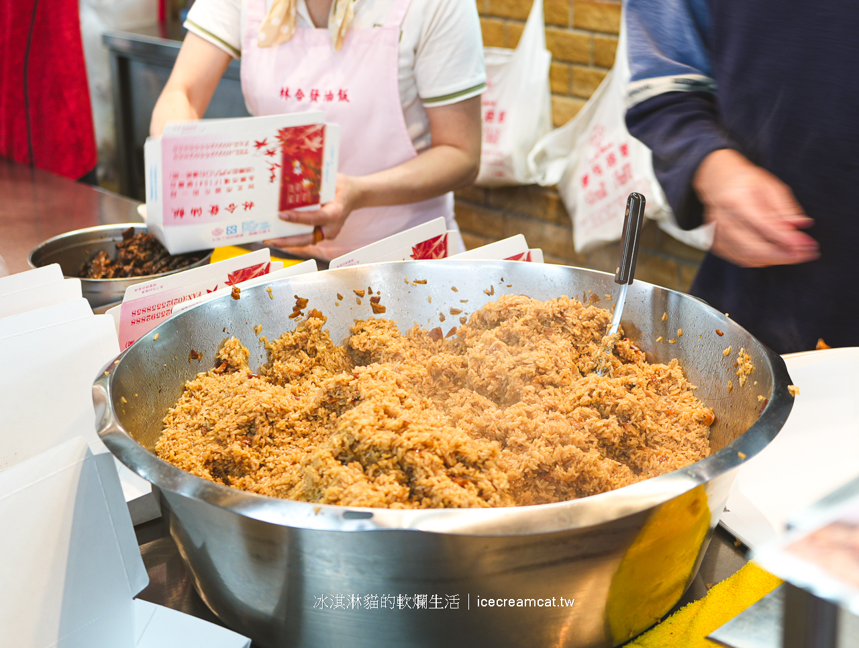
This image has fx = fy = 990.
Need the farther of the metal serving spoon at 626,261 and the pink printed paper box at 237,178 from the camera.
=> pink printed paper box
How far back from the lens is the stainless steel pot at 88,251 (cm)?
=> 135.6
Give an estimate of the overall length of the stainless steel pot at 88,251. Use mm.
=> 234
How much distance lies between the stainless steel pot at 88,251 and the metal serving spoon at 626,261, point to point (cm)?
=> 75.8
